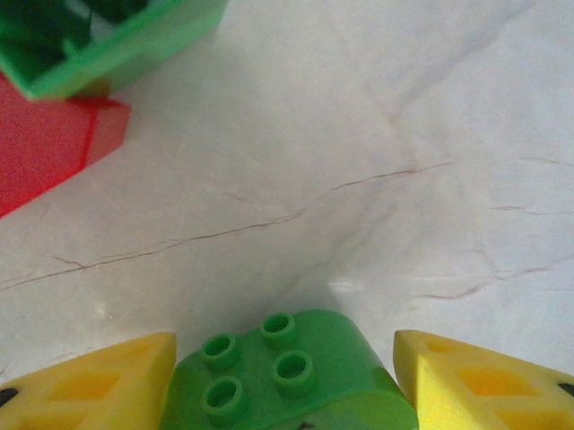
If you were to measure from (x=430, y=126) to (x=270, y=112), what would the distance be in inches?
1.88

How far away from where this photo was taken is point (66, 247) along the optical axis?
9.0cm

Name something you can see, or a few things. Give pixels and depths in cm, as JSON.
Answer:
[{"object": "green brick", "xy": [287, 372], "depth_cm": 7.6}]

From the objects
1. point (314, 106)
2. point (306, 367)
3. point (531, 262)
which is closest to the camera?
point (306, 367)

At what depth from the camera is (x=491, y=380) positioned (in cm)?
7.1

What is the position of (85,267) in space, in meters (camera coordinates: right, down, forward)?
(-0.052, 0.014, 0.093)

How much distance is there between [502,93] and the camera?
0.104 meters

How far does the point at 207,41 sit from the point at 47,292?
0.077 metres

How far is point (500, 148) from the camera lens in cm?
10.9

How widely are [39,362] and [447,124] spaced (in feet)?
0.445

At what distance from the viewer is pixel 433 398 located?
2.73 inches

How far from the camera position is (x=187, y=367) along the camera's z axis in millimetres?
89

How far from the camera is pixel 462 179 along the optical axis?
0.110 m

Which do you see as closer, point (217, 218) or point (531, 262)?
point (217, 218)

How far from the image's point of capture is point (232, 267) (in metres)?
0.102

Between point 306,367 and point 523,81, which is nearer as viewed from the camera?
point 306,367

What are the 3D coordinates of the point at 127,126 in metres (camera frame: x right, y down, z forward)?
(-0.037, -0.022, 0.085)
